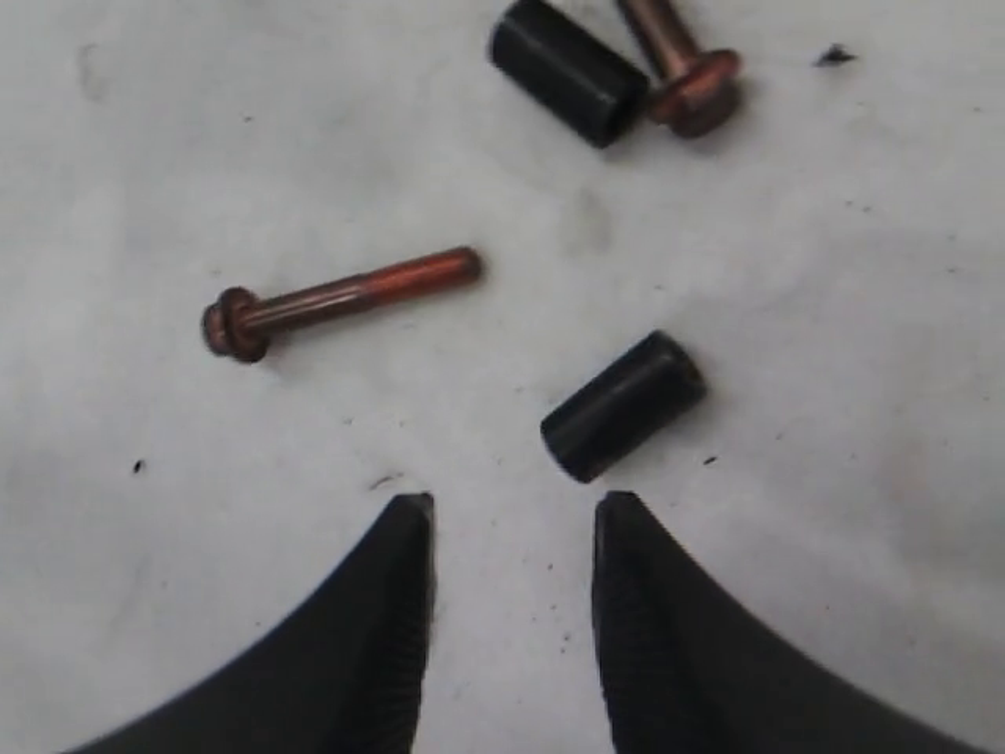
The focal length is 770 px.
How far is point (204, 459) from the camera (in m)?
0.220
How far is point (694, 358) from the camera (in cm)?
17.3
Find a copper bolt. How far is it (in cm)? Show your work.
Pixel: (239, 322)
Opposite edges: (203, 332), (466, 285)
Apparent size = √((466 - 203)² + (332 - 285)²) = 267 px
Actual size ≈ 7.0 cm
Distance = focal length · actual size / apparent size = 770 · 7.0 / 267 = 20.2 cm
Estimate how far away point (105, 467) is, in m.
0.233
